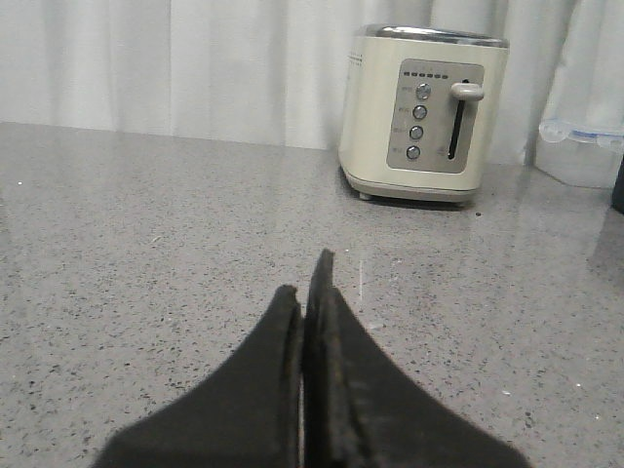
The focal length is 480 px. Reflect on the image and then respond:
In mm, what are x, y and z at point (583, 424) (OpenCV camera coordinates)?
(133, 103, 237)

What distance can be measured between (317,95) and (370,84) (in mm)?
263

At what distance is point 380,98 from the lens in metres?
0.488

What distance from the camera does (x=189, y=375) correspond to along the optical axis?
24.7cm

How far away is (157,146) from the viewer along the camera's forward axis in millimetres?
700

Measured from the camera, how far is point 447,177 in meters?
0.508

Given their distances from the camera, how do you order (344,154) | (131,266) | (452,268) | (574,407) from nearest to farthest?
1. (574,407)
2. (131,266)
3. (452,268)
4. (344,154)

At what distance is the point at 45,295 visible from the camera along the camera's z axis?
12.06 inches

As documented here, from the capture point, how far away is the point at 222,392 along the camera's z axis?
0.068 meters

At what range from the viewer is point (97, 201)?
47.1 centimetres

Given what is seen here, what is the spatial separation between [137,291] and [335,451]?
28.6 cm

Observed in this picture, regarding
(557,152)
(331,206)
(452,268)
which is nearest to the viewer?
(452,268)

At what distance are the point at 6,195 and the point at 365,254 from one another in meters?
0.347

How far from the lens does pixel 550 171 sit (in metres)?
0.722

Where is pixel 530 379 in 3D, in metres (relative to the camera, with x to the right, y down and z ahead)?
(0.120, 0.091, 0.267)

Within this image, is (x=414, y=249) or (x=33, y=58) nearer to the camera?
(x=414, y=249)

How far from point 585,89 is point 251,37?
0.494m

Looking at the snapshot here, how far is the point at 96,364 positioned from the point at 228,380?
0.691 feet

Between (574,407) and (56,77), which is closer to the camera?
(574,407)

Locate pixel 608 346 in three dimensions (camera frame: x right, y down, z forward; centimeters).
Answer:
(18.5, 8.3, 30.3)

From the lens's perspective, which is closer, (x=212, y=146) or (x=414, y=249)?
(x=414, y=249)

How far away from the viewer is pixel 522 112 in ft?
2.402

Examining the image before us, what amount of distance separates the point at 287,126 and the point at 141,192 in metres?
0.315
